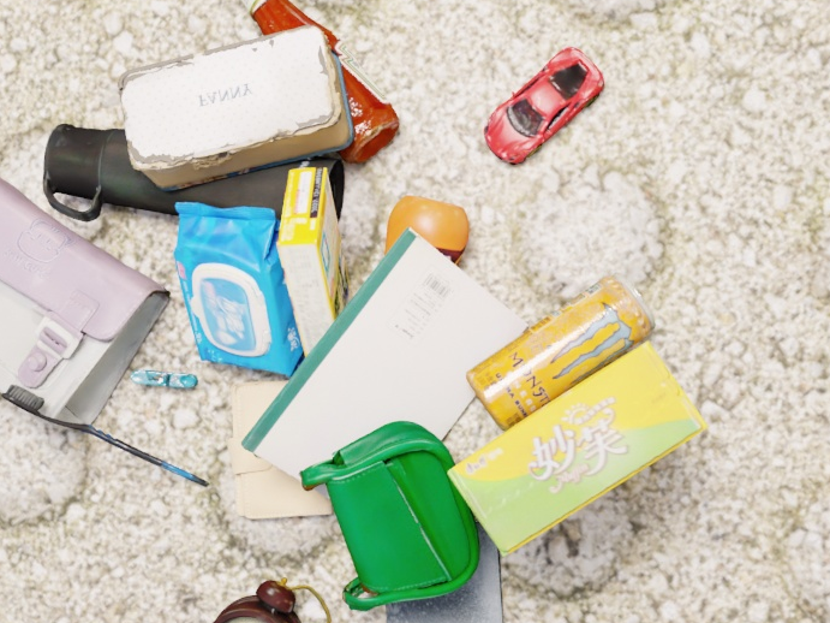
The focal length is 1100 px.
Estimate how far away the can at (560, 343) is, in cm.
86.8
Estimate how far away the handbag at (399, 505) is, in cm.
85.4
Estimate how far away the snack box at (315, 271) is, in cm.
85.1
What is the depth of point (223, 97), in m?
0.822
